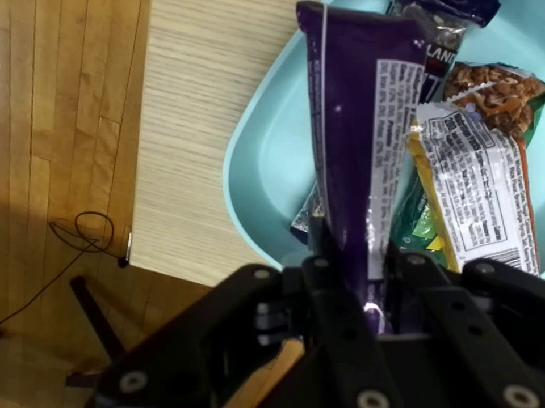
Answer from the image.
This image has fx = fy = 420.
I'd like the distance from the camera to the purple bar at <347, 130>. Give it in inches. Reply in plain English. The camera sees the purple bar at <347, 130> at a depth of 4.9in.
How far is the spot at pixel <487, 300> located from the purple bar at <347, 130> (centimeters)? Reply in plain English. distance from the spot at pixel <487, 300> to the purple bar at <347, 130> is roughly 6.2cm
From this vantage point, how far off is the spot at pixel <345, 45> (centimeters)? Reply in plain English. The spot at pixel <345, 45> lies at roughly 11.5cm from the camera.
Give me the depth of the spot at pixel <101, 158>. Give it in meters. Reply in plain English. The z-distance from the camera to the spot at pixel <101, 158> is 1.084m.
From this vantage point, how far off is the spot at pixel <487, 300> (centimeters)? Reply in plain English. From the lens, the spot at pixel <487, 300> is about 11.6cm away.
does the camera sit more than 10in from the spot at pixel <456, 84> No
